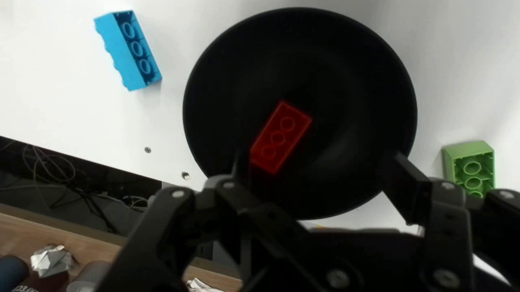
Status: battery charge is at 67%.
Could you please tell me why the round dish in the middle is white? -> The round dish is actually black, rather than white.
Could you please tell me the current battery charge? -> The battery charge is at 67%.
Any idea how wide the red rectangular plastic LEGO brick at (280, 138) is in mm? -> 32 mm.
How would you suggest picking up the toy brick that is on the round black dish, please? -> Please grip it gently by its two long, opposite sides and lift it straight up.
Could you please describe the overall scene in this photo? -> The photo looks down on a white surface holding a round black plate or dish and several toy bricks in different colours. Dark gripper parts fill the lower part of the view. At the lower left, past the edge of the surface, there are cables and some crumpled, shiny material.
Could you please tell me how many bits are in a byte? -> Eight bits.
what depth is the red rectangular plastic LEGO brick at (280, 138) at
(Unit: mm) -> 260 mm.
